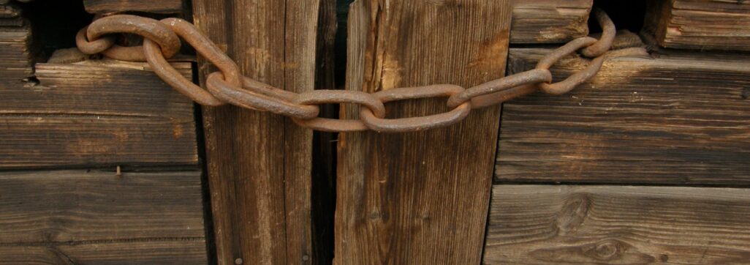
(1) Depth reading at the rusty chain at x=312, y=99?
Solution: about 76.0 centimeters
